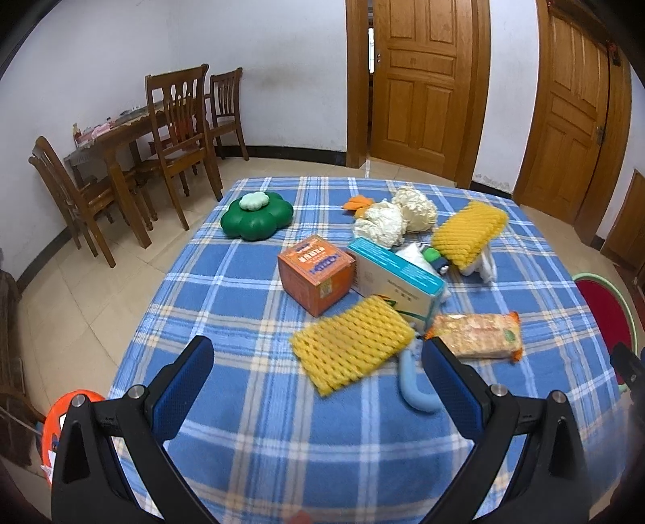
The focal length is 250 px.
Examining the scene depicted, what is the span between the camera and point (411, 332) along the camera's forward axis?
0.542 feet

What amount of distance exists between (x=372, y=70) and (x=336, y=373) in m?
2.209

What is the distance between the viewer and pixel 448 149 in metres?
1.609

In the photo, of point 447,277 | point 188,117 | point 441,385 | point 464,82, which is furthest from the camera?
point 464,82

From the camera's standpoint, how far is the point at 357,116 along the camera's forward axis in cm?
159.4

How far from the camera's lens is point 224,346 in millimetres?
194

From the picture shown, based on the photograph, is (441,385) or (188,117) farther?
(188,117)

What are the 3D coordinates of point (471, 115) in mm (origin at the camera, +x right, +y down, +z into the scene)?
(1066, -1062, 1269)

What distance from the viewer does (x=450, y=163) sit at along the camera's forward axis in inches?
65.60

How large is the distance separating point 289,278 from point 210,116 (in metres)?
2.545

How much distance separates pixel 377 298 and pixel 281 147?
215.0 cm

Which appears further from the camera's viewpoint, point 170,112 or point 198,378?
point 170,112

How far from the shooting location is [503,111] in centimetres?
104.4

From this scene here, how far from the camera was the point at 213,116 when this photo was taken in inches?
75.84

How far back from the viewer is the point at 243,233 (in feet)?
0.945

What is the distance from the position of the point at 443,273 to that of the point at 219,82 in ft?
8.081

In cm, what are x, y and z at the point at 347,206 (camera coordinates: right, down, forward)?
(3.7, -8.1, 32.8)
